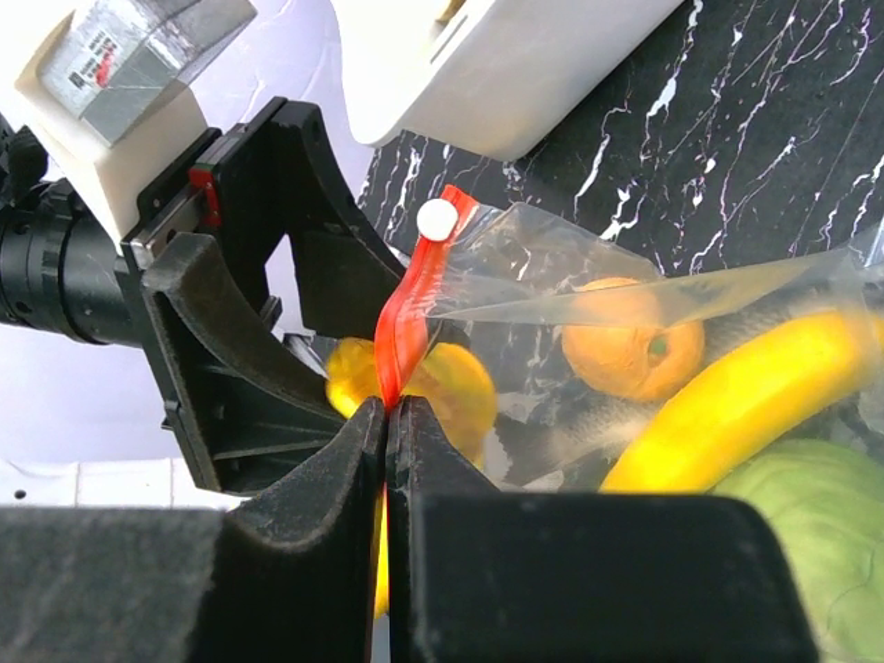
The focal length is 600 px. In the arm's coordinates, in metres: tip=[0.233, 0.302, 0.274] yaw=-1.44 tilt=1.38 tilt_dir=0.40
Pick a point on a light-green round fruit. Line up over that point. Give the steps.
Light-green round fruit: at (834, 503)
Going straight down, the gripper lands at: (711, 460)
Gap right in the image ≈ 0.030 m
Gap up in the image ≈ -0.017 m
Image right, in the arm's axes = (cos(yaw), sin(yaw)) = (cos(-1.44), sin(-1.44)) = (0.130, -0.991)
Image up, in the arm's axes = (-sin(yaw), cos(yaw)) = (0.991, 0.130)
Move = gap right × image right + gap up × image up = 0.030 × (0.130, -0.991) + (-0.017) × (0.991, 0.130) = (-0.013, -0.032) m
Goal = tip + move = (0.233, 0.302) + (-0.013, -0.032) = (0.220, 0.270) m
Distance to move = √((-0.013)² + (-0.032)²) = 0.035 m
Lined up before the move (within 0.02 m)? 0.035 ≥ 0.02, so no
